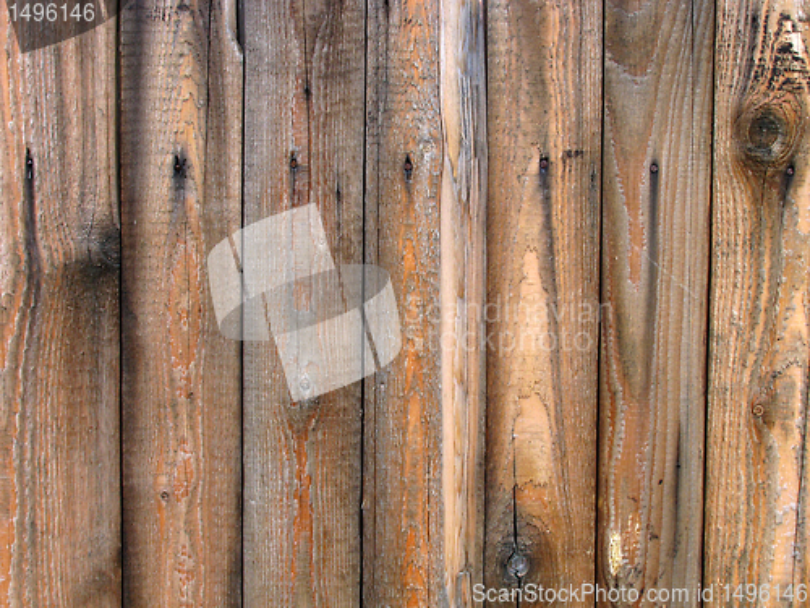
Query: Can you tell how far the knot in wood near (768, 133) is from the camera?
Result: It's roughly 619 mm from the lens.
Query: depth from camera for the surface at (328, 78)
Result: Somewhere near 611 mm.
Query: What is the distance between the camera and the surface at (123, 209)?
Result: I'd say 615 mm.
Query: What's the range from the camera to the surface at (76, 521)?
Result: The depth is 614 mm.
Query: What is the depth value of the surface at (331, 292)?
Result: Looks like 614 mm.
Query: How long would a straight line from the knot in wood near (768, 133) to the surface at (76, 521) be?
Result: It's about 662 mm.
